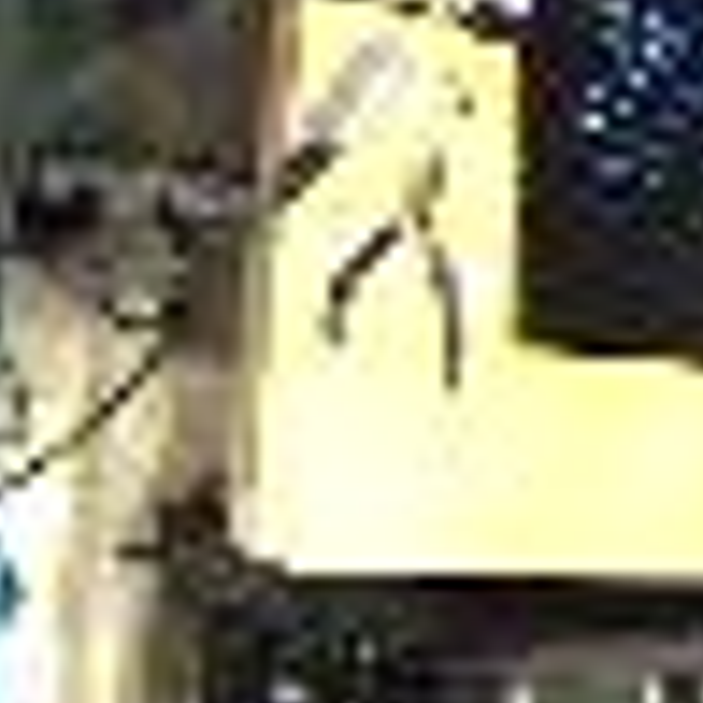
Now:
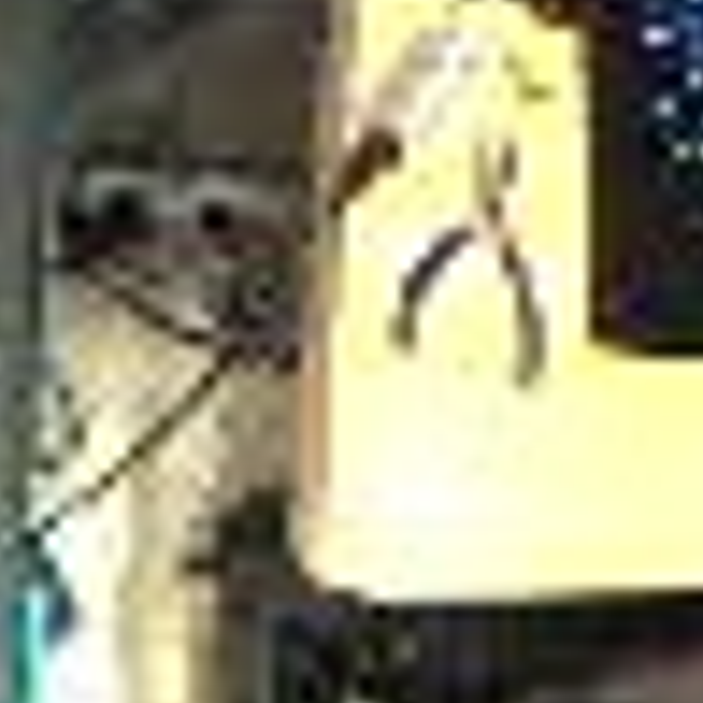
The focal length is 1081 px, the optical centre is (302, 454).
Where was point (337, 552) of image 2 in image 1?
[265, 527]
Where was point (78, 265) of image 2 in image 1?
[34, 250]
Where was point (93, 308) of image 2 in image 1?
[44, 293]
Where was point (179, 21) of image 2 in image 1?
[139, 21]
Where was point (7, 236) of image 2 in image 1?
out of view
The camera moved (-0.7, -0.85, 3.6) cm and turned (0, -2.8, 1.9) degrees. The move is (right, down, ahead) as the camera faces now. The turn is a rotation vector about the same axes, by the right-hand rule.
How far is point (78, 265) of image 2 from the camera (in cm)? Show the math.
Same point in image 1: (34, 250)
Lens distortion: too large to triangulate
Depth by eye ≈ 117.9 cm
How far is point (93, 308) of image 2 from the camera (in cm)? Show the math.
Same point in image 1: (44, 293)
Lens distortion: small
With the camera's turn undone = (44, 293) rotated by (0, 2.8, -1.9) degrees = (94, 302)
Disparity in y = 302 - 308 = -6 px, too small to triangulate
Depth by eye ≈ 119.6 cm
